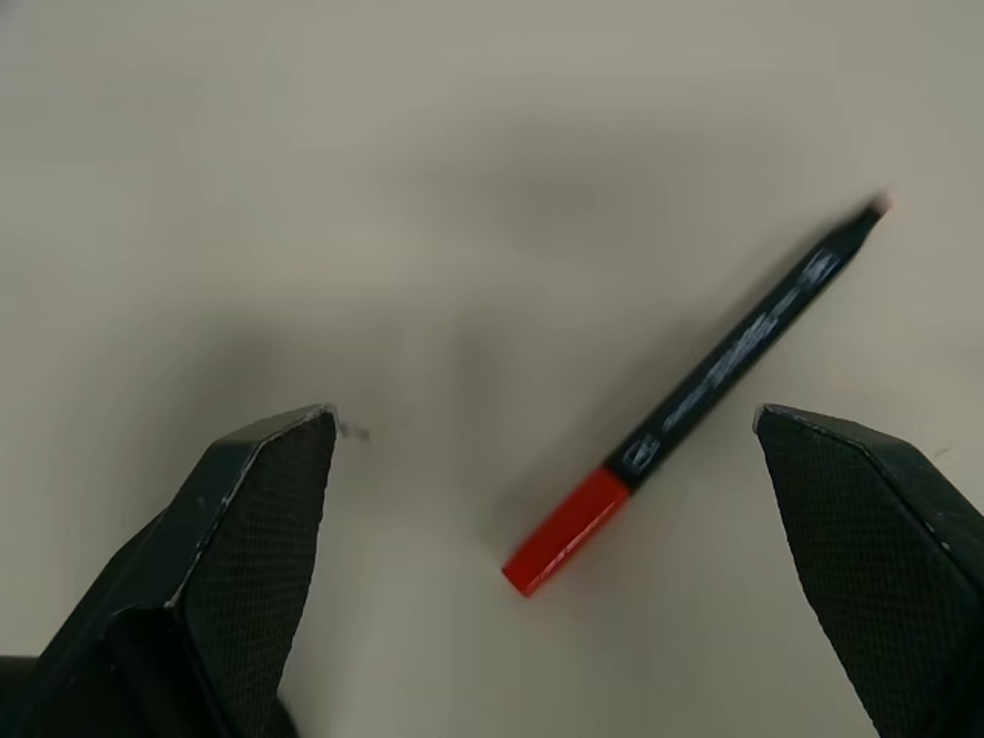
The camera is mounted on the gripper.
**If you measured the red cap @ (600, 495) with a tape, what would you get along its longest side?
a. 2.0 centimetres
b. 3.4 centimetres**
b.

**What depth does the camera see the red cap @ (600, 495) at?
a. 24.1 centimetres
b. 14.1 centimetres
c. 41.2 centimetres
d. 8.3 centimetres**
b.

